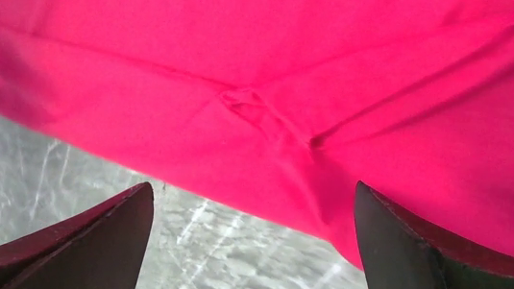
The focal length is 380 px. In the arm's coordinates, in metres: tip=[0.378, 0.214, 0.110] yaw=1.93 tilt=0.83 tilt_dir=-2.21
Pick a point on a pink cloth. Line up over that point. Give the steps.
Pink cloth: pixel (262, 63)
Spot straight below the gripper: (335, 150)
Gap right in the image ≈ -0.051 m
Gap up in the image ≈ 0.051 m
Image right, in the arm's axes = (cos(yaw), sin(yaw)) = (cos(1.93), sin(1.93)) = (-0.352, 0.936)
Image up, in the arm's axes = (-sin(yaw), cos(yaw)) = (-0.936, -0.352)
Move = gap right × image right + gap up × image up = -0.051 × (-0.352, 0.936) + 0.051 × (-0.936, -0.352) = (-0.030, -0.066) m
New position = tip + move = (0.378, 0.214) + (-0.030, -0.066) = (0.348, 0.148) m
Length of the move = √((-0.030)² + (-0.066)²) = 0.072 m
Already lined up (within 0.02 m)? 0.072 ≥ 0.02, so no
